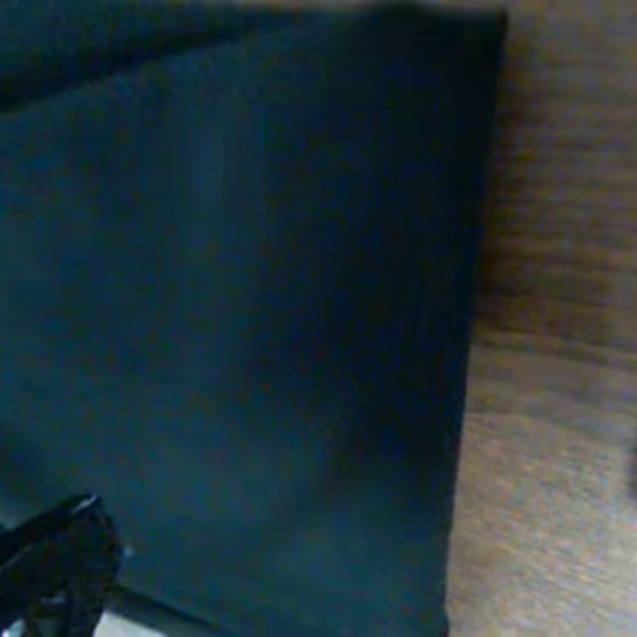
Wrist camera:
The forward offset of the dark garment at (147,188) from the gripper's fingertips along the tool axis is 72 mm.
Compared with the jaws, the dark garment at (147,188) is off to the left.
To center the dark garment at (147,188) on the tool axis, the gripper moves 58 mm left and 41 mm up.
